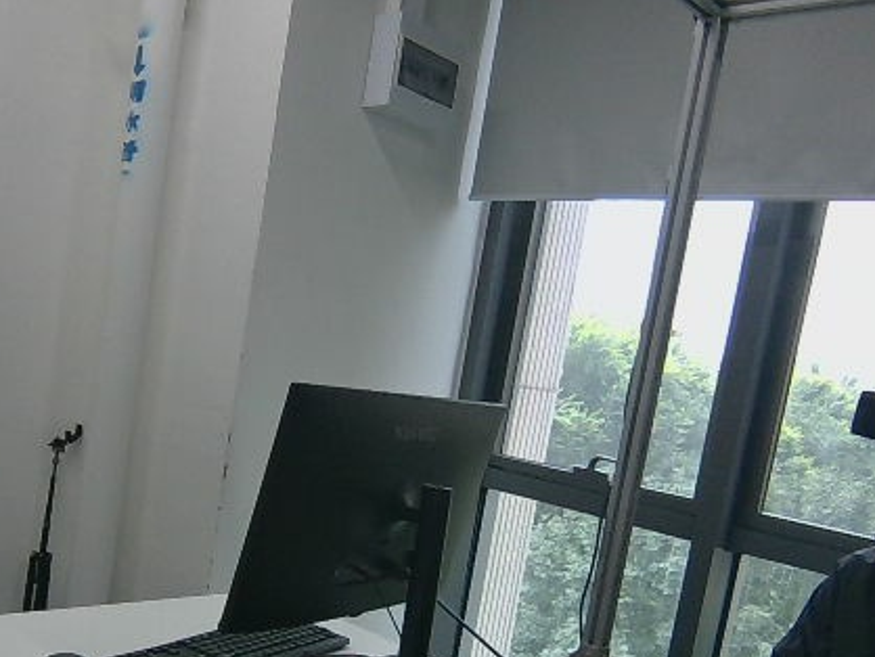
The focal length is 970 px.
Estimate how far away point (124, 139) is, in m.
2.682
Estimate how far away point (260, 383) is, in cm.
256.3
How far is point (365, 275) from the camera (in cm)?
276.3
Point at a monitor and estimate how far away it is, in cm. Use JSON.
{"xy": [373, 476], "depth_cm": 127.7}
